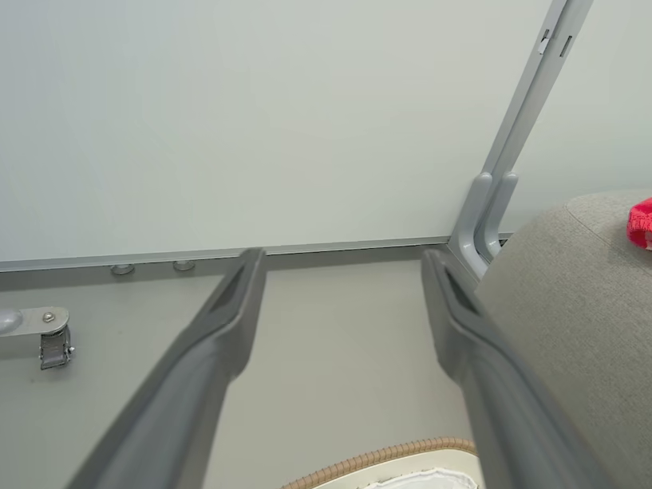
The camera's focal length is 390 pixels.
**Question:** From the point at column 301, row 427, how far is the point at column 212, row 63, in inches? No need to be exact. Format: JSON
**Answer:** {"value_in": 19}

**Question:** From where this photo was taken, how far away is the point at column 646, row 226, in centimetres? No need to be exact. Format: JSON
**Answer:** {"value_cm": 39}

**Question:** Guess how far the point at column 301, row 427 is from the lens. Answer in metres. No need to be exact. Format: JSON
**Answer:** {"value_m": 0.53}

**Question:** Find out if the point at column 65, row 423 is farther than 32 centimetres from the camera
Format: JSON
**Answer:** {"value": true}

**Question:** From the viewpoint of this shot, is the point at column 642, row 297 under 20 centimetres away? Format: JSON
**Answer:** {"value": false}

